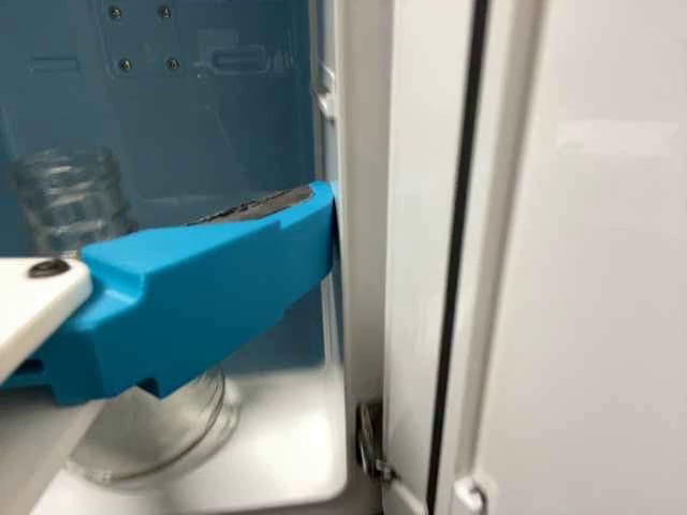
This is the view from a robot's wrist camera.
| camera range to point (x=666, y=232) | 8.1 cm |
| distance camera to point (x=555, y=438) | 11.2 cm |
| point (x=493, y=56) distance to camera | 9.7 cm |
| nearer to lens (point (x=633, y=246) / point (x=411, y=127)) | Point (x=633, y=246) |
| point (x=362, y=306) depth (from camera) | 16.5 cm |
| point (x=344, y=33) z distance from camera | 12.9 cm |
